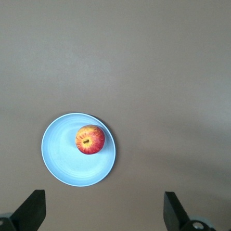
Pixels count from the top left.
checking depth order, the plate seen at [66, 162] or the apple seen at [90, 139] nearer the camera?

the apple

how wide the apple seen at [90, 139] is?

~7.1 cm

